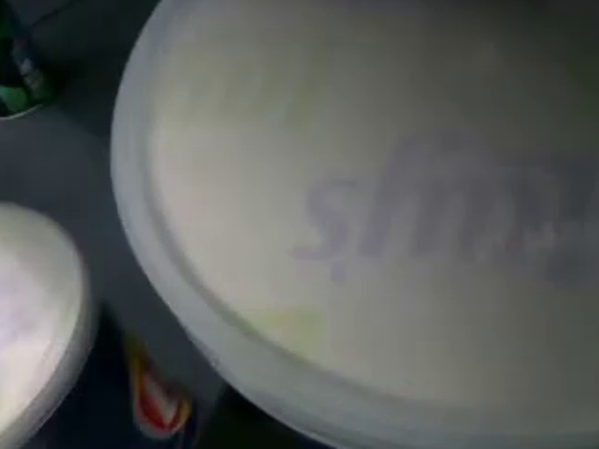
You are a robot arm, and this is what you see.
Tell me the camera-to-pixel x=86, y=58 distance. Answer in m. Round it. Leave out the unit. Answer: 0.55
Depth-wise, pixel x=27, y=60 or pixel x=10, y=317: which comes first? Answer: pixel x=10, y=317
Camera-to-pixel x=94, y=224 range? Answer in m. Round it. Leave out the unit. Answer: 0.43
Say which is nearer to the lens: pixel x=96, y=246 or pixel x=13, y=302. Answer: pixel x=13, y=302
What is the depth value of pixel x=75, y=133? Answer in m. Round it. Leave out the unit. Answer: 0.49
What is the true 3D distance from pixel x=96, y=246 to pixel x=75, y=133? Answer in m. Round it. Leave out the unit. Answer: 0.12
